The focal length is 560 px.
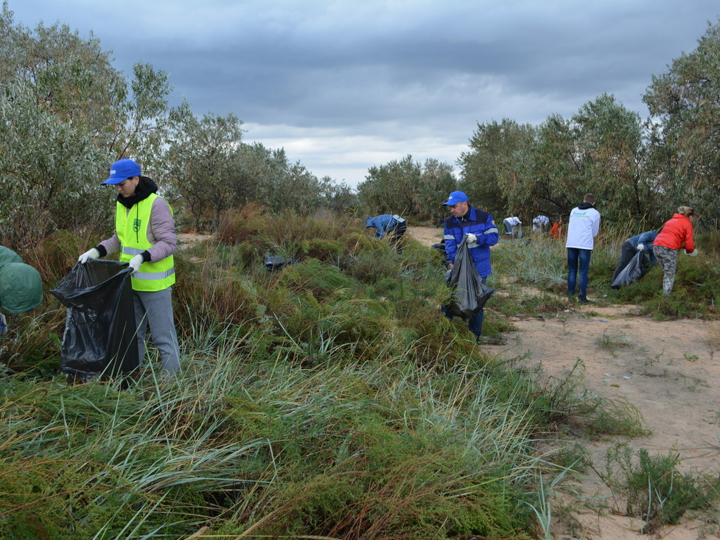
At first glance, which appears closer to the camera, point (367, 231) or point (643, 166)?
point (367, 231)

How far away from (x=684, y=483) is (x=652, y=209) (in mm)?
12227

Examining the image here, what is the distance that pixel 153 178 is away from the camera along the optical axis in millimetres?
9336

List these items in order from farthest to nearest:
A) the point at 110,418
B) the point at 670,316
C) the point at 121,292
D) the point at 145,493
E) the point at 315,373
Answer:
the point at 670,316 > the point at 315,373 > the point at 121,292 > the point at 110,418 > the point at 145,493

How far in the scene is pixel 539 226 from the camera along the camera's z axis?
52.0ft

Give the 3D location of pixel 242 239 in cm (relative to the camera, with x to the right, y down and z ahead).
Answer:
(-201, -52, 954)

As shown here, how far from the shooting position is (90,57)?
2056 cm

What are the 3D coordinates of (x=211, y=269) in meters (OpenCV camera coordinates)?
(-1.41, -0.01, 5.29)

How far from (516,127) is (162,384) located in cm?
2680

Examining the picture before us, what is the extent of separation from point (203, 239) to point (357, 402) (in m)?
8.52

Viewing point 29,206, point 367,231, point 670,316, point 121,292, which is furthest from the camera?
point 367,231

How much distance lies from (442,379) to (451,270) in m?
1.73

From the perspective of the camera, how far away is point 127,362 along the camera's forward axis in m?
3.48

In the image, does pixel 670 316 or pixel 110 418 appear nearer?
pixel 110 418

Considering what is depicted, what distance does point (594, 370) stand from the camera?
18.6ft

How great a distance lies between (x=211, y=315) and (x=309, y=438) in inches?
82.5

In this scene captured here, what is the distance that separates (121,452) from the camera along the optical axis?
2453 mm

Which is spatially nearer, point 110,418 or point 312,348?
point 110,418

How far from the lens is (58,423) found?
2646 mm

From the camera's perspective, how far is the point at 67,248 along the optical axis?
194 inches

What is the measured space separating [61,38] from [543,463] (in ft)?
79.3

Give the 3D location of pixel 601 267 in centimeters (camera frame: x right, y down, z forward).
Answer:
(457, -6, 1063)

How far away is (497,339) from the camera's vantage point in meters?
6.68
